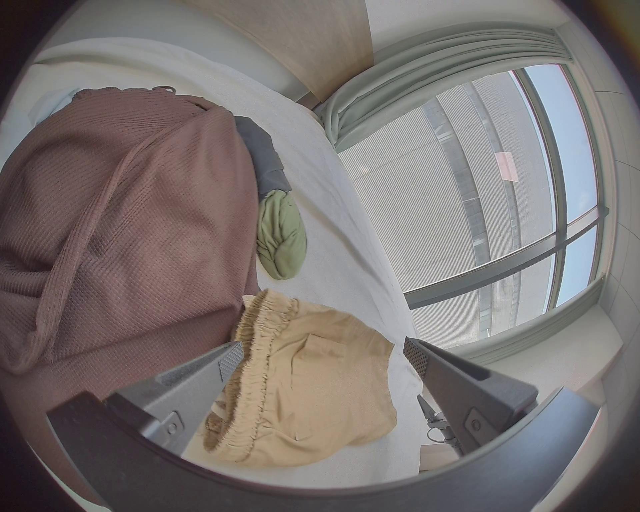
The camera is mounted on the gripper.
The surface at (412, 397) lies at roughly 639 mm from the camera.
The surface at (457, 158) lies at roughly 847 mm from the camera.
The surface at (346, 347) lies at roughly 267 mm from the camera.
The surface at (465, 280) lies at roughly 1137 mm from the camera.
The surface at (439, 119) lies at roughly 764 mm from the camera.
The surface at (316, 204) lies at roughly 408 mm from the camera.
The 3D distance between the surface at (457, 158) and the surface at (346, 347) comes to 1304 mm.
